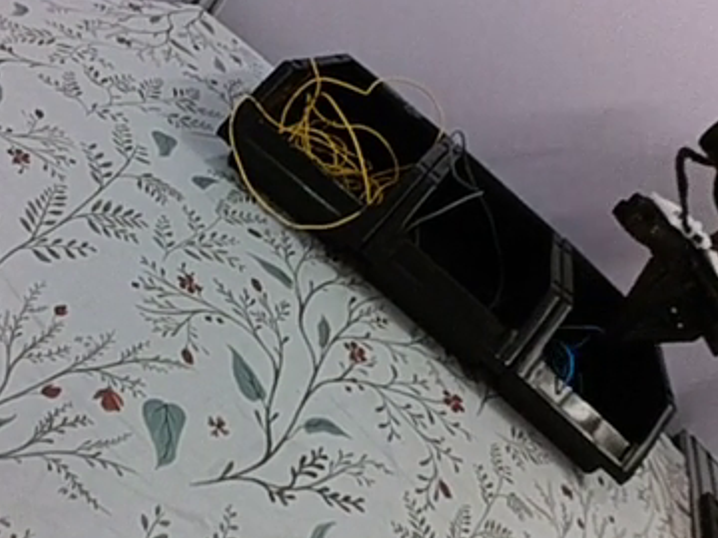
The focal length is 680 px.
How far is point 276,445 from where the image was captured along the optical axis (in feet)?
0.959

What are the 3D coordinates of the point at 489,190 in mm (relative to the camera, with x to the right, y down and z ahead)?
(109, -66, 559)

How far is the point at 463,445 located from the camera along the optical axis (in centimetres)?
38.7

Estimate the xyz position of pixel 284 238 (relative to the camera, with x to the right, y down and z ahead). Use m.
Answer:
(-0.047, -0.020, 0.430)

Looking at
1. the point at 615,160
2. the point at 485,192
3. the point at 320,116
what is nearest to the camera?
the point at 320,116

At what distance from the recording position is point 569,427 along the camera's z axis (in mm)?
432

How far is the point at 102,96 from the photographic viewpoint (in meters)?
0.419

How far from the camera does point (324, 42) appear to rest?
0.716 m

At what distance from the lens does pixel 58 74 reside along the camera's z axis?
0.407 metres

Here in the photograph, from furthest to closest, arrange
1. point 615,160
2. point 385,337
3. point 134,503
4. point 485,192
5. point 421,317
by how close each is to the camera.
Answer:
point 615,160 → point 485,192 → point 421,317 → point 385,337 → point 134,503

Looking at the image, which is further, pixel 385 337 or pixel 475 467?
pixel 385 337

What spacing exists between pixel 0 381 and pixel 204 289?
0.134 m

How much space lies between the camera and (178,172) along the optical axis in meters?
0.410

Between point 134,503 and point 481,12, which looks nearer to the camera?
point 134,503

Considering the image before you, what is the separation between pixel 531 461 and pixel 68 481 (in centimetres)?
30.5

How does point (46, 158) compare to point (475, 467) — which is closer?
point (46, 158)

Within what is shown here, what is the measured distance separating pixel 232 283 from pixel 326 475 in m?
0.119

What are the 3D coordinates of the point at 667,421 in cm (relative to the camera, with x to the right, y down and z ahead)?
(21.9, 10.5, 43.9)

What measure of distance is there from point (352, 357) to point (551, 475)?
6.53 inches

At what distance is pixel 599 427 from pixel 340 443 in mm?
204

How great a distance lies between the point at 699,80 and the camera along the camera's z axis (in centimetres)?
59.2

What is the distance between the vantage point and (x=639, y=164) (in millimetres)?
634

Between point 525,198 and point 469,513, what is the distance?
411 millimetres
